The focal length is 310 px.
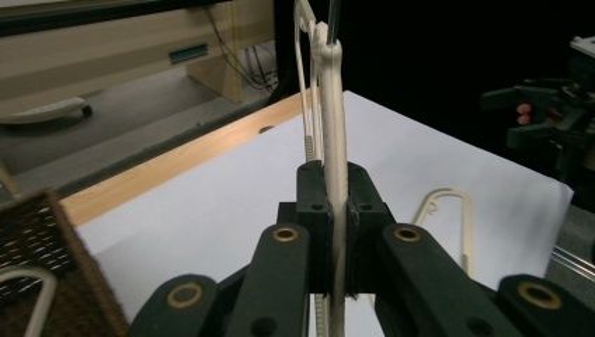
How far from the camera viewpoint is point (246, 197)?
1.570ft

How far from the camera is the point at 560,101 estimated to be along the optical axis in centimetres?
36.1

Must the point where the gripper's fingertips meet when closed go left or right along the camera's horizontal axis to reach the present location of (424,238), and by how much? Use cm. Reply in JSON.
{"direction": "right", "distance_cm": 2.0}

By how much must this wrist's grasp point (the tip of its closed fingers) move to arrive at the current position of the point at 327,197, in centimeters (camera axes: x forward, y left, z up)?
(-2.5, 0.1, -0.1)

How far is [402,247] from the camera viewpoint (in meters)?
0.068

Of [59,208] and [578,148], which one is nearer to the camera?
[59,208]

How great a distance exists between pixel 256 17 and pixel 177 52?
18.80 inches

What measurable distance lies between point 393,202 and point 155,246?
1.164ft

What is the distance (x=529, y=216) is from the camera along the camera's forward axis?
1.558 feet

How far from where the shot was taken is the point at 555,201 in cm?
50.2

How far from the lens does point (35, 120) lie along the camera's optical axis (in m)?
1.508

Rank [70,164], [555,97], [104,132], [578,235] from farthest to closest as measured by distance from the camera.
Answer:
1. [104,132]
2. [70,164]
3. [578,235]
4. [555,97]

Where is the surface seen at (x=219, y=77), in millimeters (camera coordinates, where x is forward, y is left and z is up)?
(1867, 480, 557)

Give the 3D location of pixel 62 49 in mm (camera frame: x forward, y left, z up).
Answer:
(1144, 892, 450)

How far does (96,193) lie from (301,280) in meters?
0.542

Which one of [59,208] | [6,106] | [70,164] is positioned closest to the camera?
[59,208]

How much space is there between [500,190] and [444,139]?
15.2 cm

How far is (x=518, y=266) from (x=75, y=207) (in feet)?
2.124

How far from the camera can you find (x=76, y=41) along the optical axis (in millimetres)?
1160

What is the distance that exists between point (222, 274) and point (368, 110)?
49.1cm

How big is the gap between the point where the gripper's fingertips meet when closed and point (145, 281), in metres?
0.342

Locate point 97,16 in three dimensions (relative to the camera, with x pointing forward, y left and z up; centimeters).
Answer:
(88.4, 58.7, 44.6)

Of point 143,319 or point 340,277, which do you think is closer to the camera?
point 143,319

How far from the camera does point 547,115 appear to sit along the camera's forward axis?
0.371 meters

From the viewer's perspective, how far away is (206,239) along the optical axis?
0.415 m

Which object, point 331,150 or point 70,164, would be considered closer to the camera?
point 331,150

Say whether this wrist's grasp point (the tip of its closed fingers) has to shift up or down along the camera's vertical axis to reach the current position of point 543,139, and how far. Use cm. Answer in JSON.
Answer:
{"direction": "up", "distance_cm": 3.9}
